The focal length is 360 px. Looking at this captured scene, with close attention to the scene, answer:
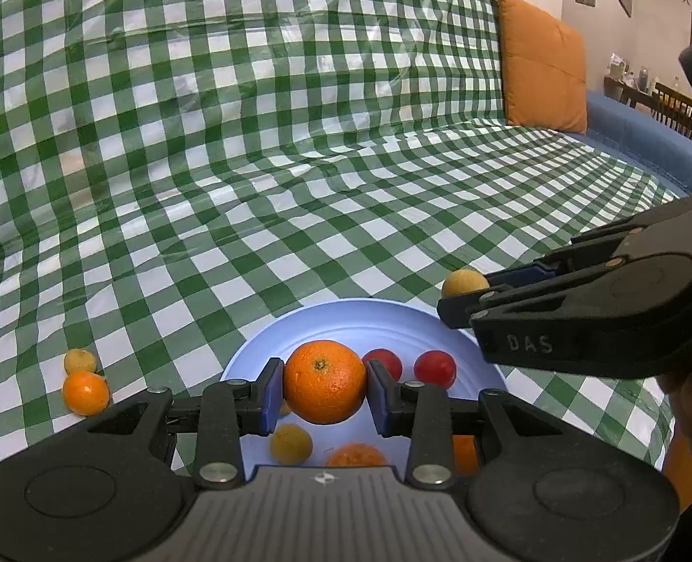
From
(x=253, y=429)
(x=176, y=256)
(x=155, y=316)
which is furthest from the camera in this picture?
(x=176, y=256)

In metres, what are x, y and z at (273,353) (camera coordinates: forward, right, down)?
(0.267, -0.054, 0.055)

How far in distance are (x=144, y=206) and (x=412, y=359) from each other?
0.40 m

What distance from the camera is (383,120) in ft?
2.19

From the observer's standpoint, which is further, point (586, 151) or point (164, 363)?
point (586, 151)

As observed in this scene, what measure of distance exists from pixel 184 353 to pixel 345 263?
0.606 feet

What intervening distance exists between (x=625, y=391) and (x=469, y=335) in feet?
0.58

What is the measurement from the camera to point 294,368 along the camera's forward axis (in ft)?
0.48

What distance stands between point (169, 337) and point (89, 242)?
21.3cm

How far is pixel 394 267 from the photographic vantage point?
0.38 meters

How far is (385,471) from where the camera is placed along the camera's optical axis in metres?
0.06

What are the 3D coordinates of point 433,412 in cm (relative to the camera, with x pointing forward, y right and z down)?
(8.6, 2.3, 3.3)

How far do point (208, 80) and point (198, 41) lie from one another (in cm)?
6.7

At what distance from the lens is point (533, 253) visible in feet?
1.34

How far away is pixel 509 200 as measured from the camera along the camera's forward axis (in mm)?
530

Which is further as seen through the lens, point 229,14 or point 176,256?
point 229,14

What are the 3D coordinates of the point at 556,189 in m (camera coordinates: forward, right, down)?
(0.595, 0.406, -0.173)

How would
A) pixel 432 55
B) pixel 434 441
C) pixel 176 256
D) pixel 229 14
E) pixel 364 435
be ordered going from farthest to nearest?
pixel 432 55 > pixel 229 14 > pixel 176 256 > pixel 364 435 > pixel 434 441

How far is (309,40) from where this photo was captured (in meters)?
0.51

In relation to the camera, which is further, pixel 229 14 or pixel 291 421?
pixel 229 14

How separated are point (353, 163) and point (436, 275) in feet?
0.85

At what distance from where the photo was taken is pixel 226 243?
1.261ft

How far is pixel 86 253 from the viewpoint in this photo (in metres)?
0.35
